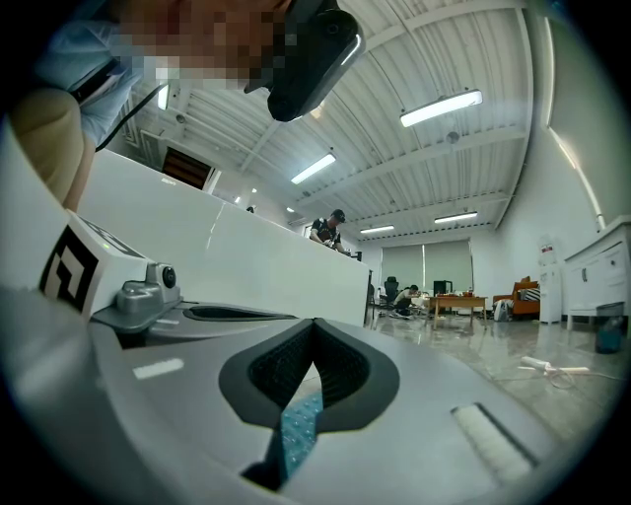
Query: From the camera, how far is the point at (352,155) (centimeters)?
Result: 270.2 centimeters.
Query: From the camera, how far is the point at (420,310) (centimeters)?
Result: 323.3 centimeters.
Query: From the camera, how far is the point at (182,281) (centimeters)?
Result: 28.7 centimeters.
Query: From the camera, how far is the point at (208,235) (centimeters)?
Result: 33.7 centimeters.
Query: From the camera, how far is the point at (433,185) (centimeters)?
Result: 280.3 centimeters.
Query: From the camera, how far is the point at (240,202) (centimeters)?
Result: 367.0 centimeters.
